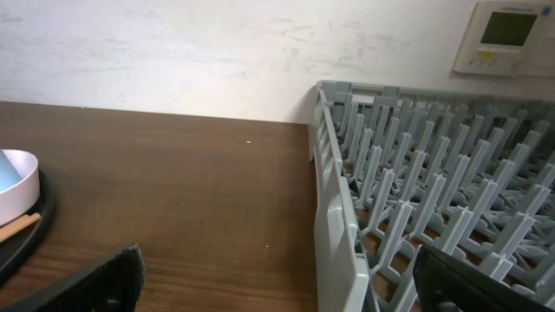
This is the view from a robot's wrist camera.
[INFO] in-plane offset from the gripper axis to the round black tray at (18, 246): left: 26.8 cm / down: 13.6 cm
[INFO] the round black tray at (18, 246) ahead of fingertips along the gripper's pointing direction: 15.1 cm
